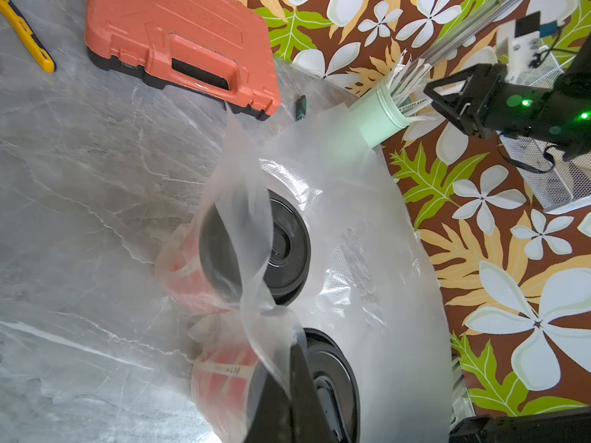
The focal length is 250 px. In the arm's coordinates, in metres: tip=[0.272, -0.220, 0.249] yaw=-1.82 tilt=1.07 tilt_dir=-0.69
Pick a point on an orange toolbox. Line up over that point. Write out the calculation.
Orange toolbox: at (198, 45)
Going straight down, the gripper lands at: (150, 352)
Gap right in the picture ≈ -0.031 m (measured parallel to the ground, though from here the point appears right of the landing spot)
Gap up in the picture ≈ 0.365 m
Picture right, in the arm's axes = (cos(yaw), sin(yaw)) = (cos(-1.82), sin(-1.82)) = (-0.247, -0.969)
Picture up, in the arm's axes = (-sin(yaw), cos(yaw)) = (0.969, -0.247)
Move = gap right · picture right + gap up · picture up = -0.031 · (-0.247, -0.969) + 0.365 · (0.969, -0.247) = (0.361, -0.060) m
Target = tip + move = (0.272, -0.220) + (0.361, -0.060) = (0.633, -0.280) m
Length of the move = √(0.361² + (-0.060)²) = 0.366 m
Lined up to begin with (within 0.02 m)? 0.366 ≥ 0.02, so no
